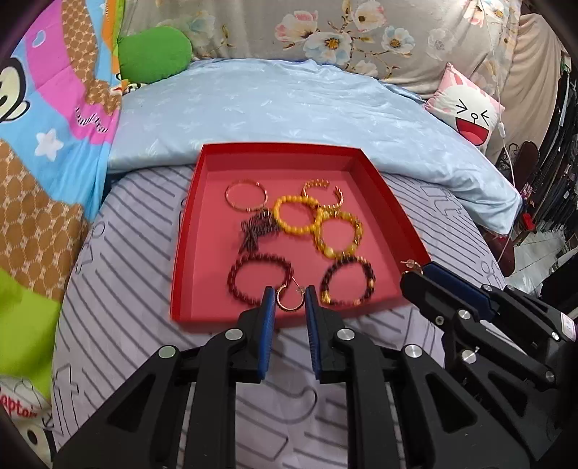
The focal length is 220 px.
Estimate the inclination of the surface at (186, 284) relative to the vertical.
About 4°.

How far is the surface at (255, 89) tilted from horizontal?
About 1°.

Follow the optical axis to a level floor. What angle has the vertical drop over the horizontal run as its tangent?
About 51°.

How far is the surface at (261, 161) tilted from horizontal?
About 85°.

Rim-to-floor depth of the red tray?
About 0.04 metres.

